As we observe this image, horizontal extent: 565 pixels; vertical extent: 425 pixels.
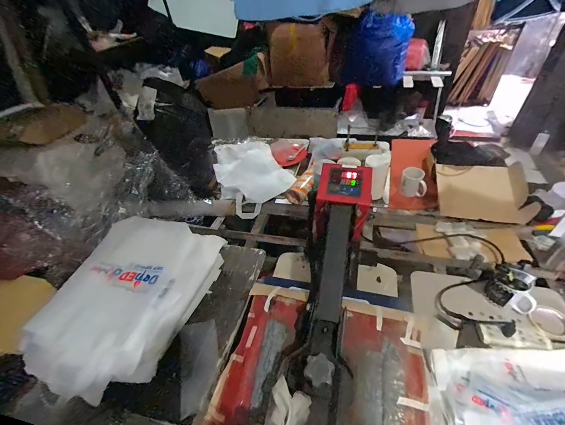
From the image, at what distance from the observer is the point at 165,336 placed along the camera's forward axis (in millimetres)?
697

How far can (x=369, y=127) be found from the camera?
6.965 feet

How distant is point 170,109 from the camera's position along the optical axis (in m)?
1.09

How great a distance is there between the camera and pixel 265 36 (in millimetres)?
1826

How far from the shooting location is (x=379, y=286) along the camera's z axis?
0.81 meters

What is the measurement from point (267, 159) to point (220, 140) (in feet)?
1.47

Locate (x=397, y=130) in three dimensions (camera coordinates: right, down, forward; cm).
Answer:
(96.7, -68.7, 218.4)

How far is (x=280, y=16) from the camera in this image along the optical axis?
1.04 m

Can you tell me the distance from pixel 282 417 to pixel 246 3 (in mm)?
1264

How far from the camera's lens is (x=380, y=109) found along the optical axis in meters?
2.08

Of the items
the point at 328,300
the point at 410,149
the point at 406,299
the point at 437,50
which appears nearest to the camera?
the point at 328,300

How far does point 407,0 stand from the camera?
87.4cm

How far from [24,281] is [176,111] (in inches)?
30.97

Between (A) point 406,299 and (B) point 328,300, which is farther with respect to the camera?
(A) point 406,299

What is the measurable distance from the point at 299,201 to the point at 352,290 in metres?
0.51

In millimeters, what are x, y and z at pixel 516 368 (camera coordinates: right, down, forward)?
(549, 366, 596)

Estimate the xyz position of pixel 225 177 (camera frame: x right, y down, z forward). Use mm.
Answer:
(-267, -161, 1233)

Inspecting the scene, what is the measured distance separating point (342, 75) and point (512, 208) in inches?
59.46

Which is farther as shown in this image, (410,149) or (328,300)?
(410,149)

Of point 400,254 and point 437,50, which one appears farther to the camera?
point 437,50

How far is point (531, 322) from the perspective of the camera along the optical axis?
2.180 ft

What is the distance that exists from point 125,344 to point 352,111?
6.770ft

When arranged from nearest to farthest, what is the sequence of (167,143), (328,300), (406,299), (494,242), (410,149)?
(328,300) < (406,299) < (494,242) < (167,143) < (410,149)
